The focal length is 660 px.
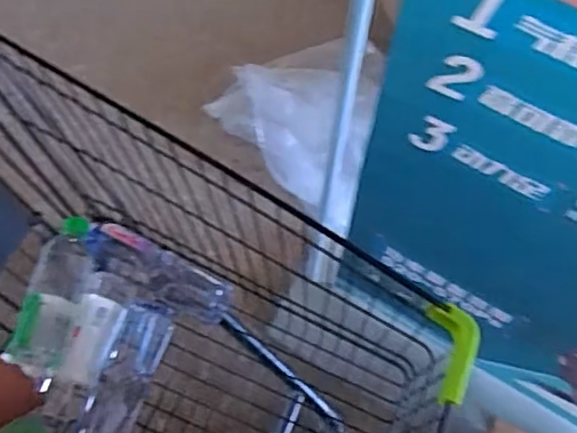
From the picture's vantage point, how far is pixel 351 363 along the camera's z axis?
0.842 metres

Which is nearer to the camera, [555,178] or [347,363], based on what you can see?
[555,178]

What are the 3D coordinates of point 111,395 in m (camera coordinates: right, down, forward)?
(-0.223, 0.225, 0.842)

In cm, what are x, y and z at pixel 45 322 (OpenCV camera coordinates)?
(-29.9, 13.0, 81.9)

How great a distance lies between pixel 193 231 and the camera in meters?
0.816

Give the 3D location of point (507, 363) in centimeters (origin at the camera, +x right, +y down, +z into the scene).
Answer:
(37.0, 24.8, 111.9)

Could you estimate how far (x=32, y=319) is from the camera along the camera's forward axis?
32.37 inches

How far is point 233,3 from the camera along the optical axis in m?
1.689

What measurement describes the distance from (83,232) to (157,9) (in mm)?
979

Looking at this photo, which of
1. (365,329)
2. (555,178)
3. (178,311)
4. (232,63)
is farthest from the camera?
(232,63)

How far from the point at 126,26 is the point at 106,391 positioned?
3.697ft

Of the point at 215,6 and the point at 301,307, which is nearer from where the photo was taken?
the point at 301,307

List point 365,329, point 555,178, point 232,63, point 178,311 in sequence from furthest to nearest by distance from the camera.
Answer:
point 232,63 > point 178,311 > point 365,329 > point 555,178

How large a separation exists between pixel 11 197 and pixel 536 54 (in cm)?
61.2

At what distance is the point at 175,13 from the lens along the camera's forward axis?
1696 millimetres

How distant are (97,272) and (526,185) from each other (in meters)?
0.562

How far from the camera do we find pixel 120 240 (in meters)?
0.910

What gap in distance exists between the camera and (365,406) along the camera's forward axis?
826 mm

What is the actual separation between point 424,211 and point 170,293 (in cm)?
37.0

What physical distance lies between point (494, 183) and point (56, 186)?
1.859 feet

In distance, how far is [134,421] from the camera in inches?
33.08

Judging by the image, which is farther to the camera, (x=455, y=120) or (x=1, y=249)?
(x=1, y=249)

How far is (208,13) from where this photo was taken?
5.533ft
